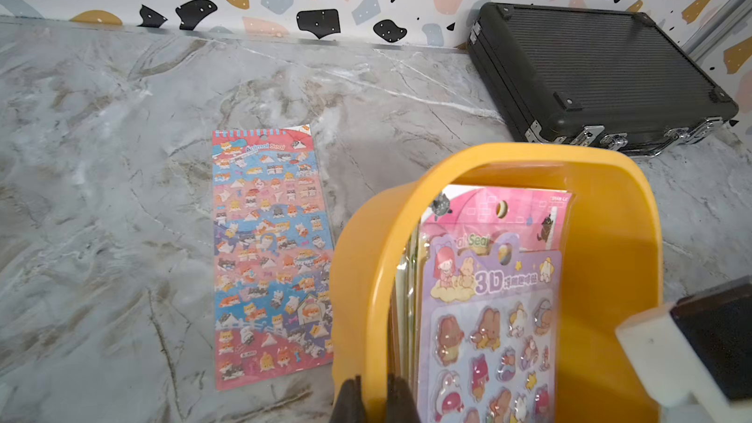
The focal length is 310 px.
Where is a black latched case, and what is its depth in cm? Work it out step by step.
Pixel: (588, 78)
Opposite edges: (479, 73), (722, 89)
Size in the image = √((722 - 479)² + (89 - 73)²) = 244 px
Physical size ≈ 30.6 cm
Distance from the camera = focal length × physical size / size in the image = 310 × 30.6 / 244 = 38.9 cm
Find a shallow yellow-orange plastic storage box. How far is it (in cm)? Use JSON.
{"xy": [606, 414], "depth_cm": 15.9}
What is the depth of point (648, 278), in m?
0.143
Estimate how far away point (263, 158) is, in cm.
29.8
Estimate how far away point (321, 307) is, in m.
0.244
